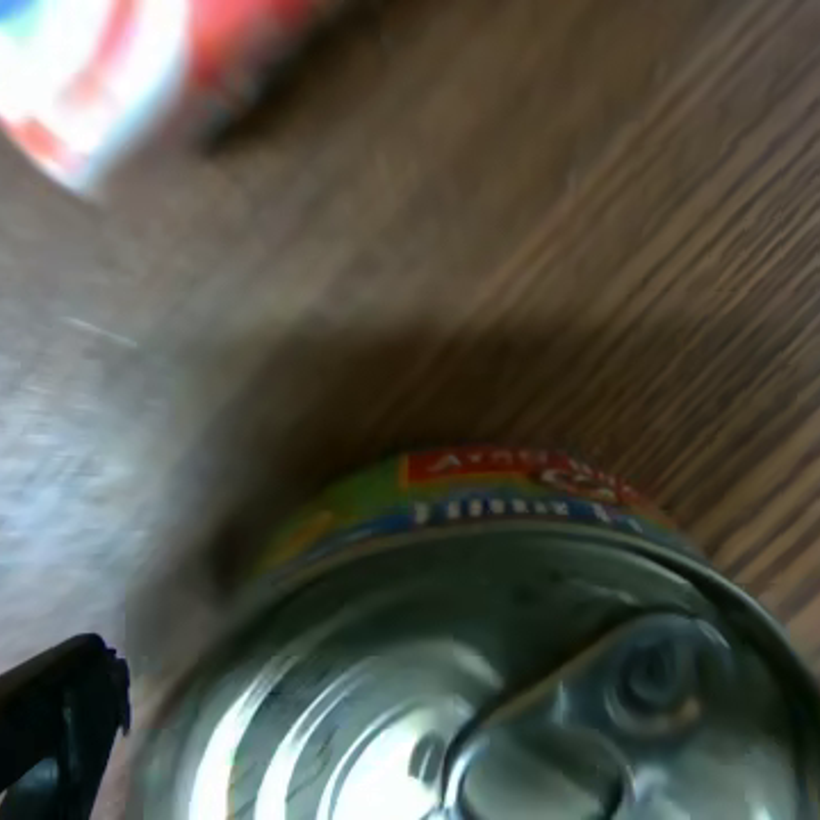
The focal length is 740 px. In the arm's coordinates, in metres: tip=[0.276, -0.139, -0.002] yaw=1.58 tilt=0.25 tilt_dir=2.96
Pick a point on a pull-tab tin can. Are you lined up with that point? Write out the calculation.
Pull-tab tin can: pixel (479, 684)
Spot straight below the gripper: (483, 673)
Error right in the picture ≈ -0.002 m
Error up in the picture ≈ 0.009 m
Picture right, in the arm's axes = (cos(yaw), sin(yaw)) = (cos(1.58), sin(1.58)) = (-0.009, 1.000)
Picture up, in the arm's axes = (-sin(yaw), cos(yaw)) = (-1.000, -0.009)
Move = error right × picture right + error up × picture up = -0.002 × (-0.009, 1.000) + 0.009 × (-1.000, -0.009) = (-0.009, -0.002) m
New position = tip + move = (0.276, -0.139) + (-0.009, -0.002) = (0.267, -0.141) m
Distance to move = √((-0.009)² + (-0.002)²) = 0.009 m
Lined up (within 0.02 m)? 0.009 < 0.02, so yes
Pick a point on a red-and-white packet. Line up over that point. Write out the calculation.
Red-and-white packet: pixel (103, 69)
Spot straight below the gripper: (483, 673)
Error right in the picture ≈ -0.032 m
Error up in the picture ≈ 0.066 m
Picture right, in the arm's axes = (cos(yaw), sin(yaw)) = (cos(1.58), sin(1.58)) = (-0.009, 1.000)
Picture up, in the arm's axes = (-sin(yaw), cos(yaw)) = (-1.000, -0.009)
Move = error right × picture right + error up × picture up = -0.032 × (-0.009, 1.000) + 0.066 × (-1.000, -0.009) = (-0.066, -0.033) m
New position = tip + move = (0.276, -0.139) + (-0.066, -0.033) = (0.210, -0.172) m
Distance to move = √((-0.066)² + (-0.033)²) = 0.074 m
Already lined up (within 0.02 m)? 0.074 ≥ 0.02, so no
